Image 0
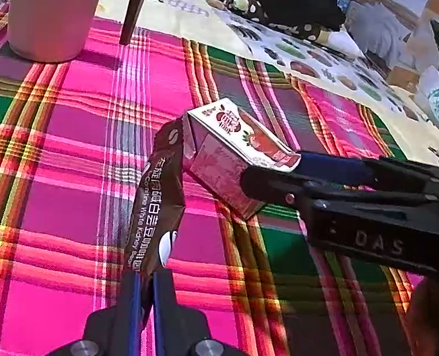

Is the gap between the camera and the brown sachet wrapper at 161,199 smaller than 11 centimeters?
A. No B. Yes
A
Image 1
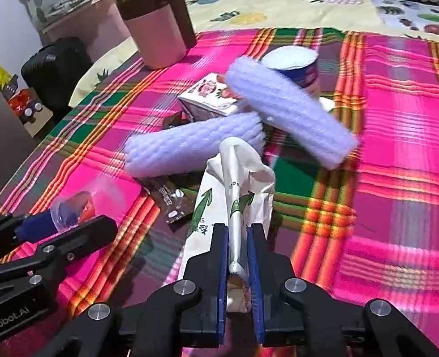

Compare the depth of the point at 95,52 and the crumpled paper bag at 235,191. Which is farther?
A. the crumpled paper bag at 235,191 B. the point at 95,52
B
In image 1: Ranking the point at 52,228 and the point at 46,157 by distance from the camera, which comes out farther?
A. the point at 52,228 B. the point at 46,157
B
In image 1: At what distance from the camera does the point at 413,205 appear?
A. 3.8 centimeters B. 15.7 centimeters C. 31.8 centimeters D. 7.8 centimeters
B
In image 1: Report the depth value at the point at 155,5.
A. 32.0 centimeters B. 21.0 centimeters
A
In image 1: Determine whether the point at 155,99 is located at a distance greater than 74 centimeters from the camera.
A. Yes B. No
B
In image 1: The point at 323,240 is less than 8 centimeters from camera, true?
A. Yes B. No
B
